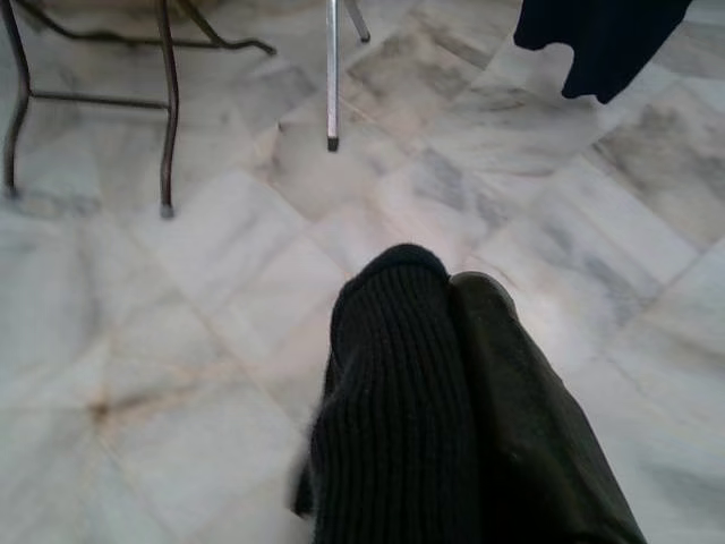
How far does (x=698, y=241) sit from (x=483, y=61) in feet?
2.174

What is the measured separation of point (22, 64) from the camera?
97.9cm

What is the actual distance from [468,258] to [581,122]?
46.3cm

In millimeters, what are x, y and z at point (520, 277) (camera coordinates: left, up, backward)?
(-292, -19, -829)

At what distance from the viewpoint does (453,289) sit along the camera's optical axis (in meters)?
0.085

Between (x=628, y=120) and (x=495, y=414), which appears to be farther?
(x=628, y=120)

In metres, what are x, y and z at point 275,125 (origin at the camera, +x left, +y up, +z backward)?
(0.201, 0.338, -1.095)

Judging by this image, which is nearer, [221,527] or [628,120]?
[221,527]

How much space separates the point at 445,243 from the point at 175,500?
61.9 cm

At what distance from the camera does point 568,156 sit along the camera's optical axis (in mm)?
973

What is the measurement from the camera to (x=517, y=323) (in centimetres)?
7.8

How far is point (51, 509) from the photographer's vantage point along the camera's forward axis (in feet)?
2.223

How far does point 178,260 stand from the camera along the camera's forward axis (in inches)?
35.36

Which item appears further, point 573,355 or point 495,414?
point 573,355

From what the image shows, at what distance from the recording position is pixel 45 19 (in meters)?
1.049

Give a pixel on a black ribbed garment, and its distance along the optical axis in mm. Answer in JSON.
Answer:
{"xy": [383, 384], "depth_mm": 63}

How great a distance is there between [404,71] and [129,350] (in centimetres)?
91.1

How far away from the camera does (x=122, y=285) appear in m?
0.878
